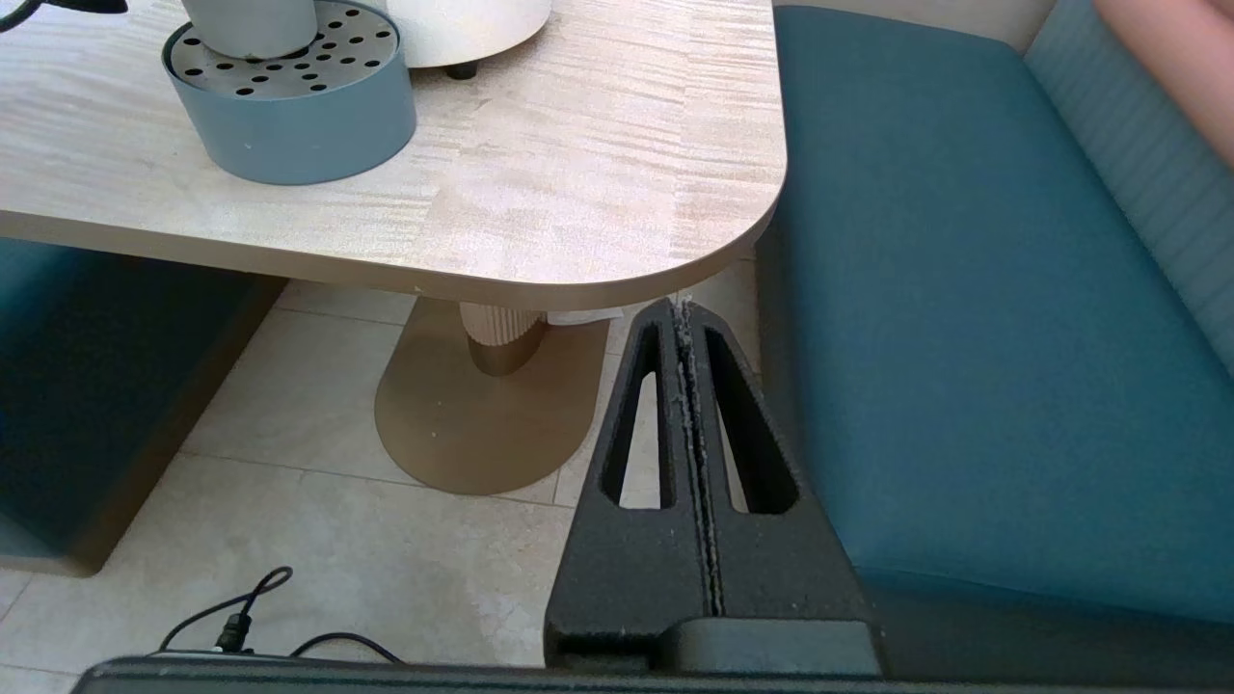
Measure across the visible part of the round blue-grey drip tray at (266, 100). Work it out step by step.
True span ≈ 11.4 cm
Endpoints: (189, 115), (408, 74)
Span in pixels = √((408 − 189)² + (115 − 74)²) = 223 px
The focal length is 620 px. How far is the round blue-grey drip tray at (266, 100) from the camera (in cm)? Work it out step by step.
Distance from the camera = focal length × true span / span in pixels = 620 × 11.4 / 223 = 31.7 cm
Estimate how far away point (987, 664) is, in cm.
69.7
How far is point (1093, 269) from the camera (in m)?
0.81
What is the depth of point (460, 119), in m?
0.41
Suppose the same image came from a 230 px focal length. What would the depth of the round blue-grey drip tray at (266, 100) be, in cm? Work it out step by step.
Distance from the camera = focal length × true span / span in pixels = 230 × 11.4 / 223 = 11.8 cm
